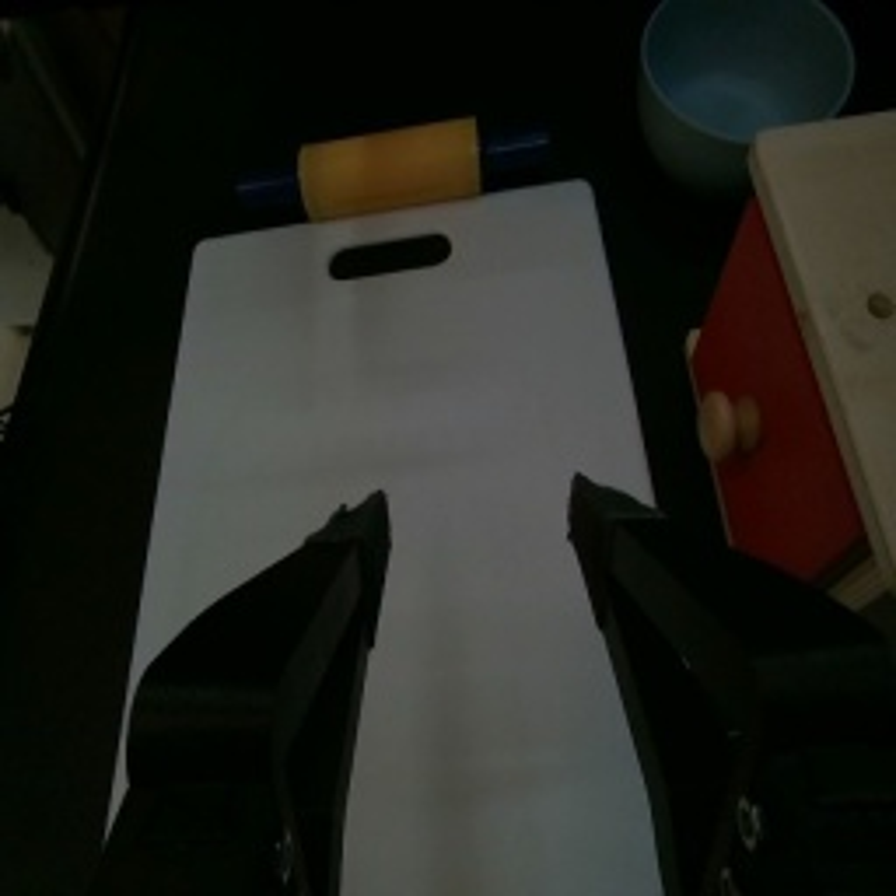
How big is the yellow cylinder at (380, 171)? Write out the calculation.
Actual span ≈ 11.1 cm
Edges: (299, 185), (479, 155)
Span in pixels = √((479 - 299)² + (185 - 155)²) = 182 px
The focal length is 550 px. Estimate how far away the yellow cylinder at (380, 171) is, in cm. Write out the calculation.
Depth = focal length · actual span / span in pixels = 550 · 11.1 / 182 = 33.5 cm
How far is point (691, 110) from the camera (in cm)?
35.8
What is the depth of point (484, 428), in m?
0.296
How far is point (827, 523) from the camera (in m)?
0.184
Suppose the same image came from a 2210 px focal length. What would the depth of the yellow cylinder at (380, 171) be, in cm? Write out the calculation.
Depth = focal length · actual span / span in pixels = 2210 · 11.1 / 182 = 134.8 cm
